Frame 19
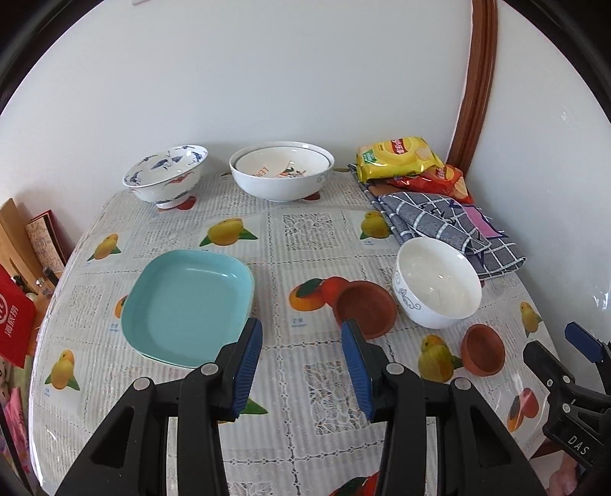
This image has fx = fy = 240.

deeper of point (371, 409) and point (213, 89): Point (213, 89)
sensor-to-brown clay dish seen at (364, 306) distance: 26 cm
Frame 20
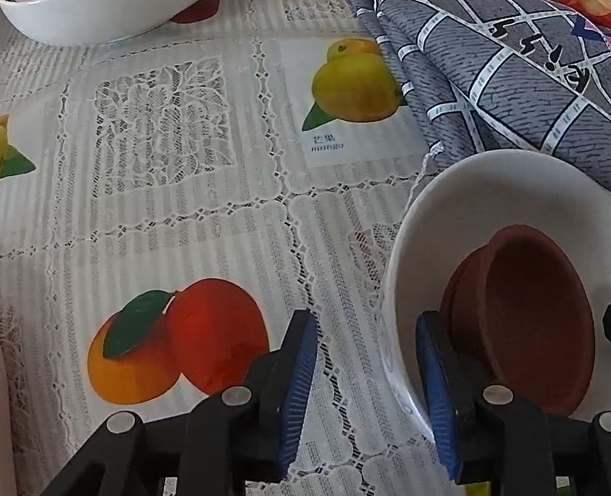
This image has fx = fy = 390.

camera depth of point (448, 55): 16 cm
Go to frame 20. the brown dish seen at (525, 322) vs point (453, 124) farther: Point (453, 124)
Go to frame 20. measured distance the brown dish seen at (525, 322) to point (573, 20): 22 cm
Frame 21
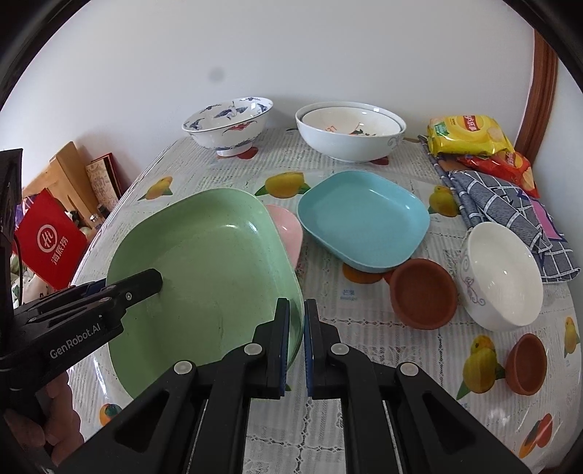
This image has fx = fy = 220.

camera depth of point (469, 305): 16 cm
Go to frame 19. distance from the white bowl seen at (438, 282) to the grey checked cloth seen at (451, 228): 8 cm
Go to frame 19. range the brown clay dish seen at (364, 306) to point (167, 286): 24 cm
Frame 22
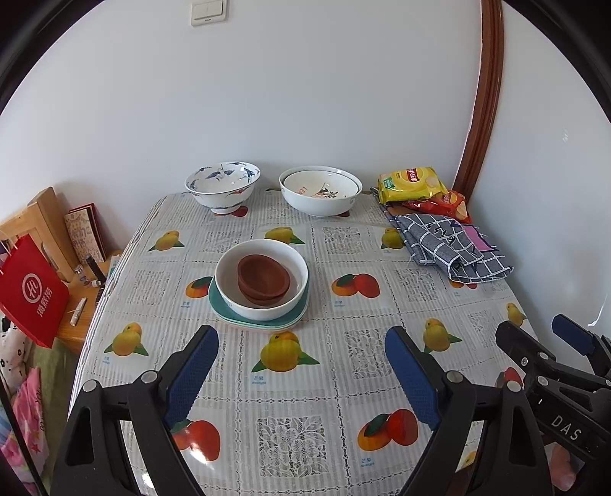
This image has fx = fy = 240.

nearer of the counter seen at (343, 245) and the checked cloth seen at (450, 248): The checked cloth
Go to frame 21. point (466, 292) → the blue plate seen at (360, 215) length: 16 cm
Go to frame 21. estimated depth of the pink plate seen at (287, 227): 21 cm
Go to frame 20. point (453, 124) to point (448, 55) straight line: 3 cm
